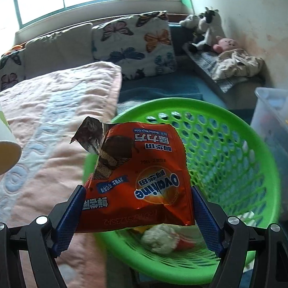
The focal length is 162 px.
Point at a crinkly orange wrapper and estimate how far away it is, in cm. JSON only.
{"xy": [136, 180], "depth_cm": 10.2}
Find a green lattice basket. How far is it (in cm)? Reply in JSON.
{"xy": [264, 180], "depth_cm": 18.3}
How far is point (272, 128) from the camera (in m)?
0.37
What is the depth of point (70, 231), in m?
0.08
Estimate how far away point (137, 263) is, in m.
0.12
